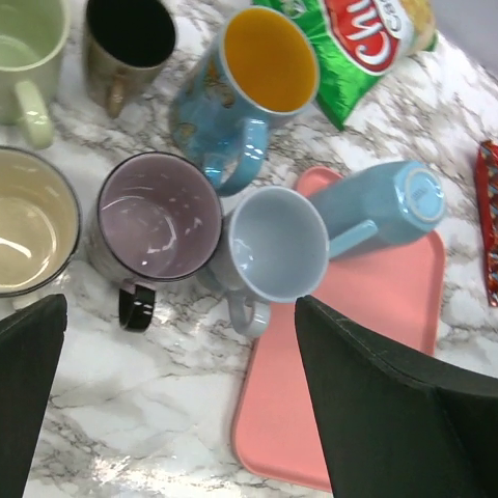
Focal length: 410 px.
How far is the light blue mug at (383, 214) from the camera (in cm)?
35.9
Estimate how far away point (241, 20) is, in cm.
28.9
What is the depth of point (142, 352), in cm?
33.8
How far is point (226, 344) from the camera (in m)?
0.368
